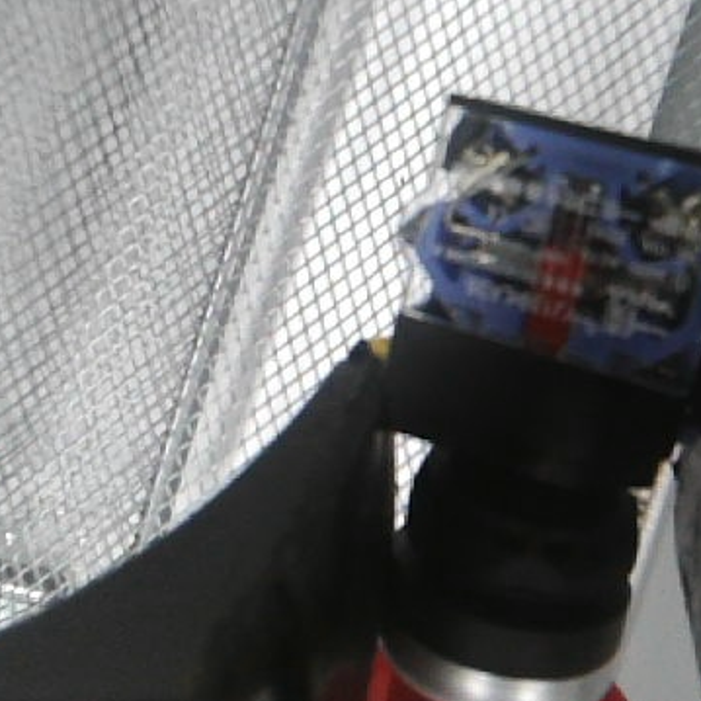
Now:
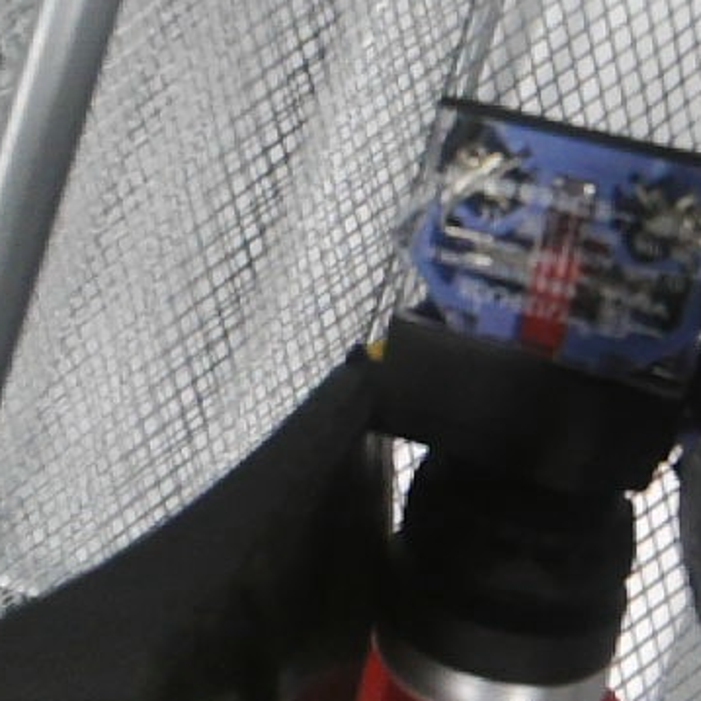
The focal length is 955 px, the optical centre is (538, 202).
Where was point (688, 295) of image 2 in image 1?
on the gripper
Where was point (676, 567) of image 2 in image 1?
hidden
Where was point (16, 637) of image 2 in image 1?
on the gripper
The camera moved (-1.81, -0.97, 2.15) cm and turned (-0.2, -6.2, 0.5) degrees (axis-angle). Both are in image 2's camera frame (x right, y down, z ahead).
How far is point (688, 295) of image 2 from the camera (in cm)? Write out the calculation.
Match in image 1: it moves with the camera, so can't triangulate
Estimated depth ≈ 10.3 cm
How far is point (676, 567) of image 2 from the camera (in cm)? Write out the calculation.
Match in image 1: hidden, so can't triangulate
Estimated depth ≈ 25.2 cm
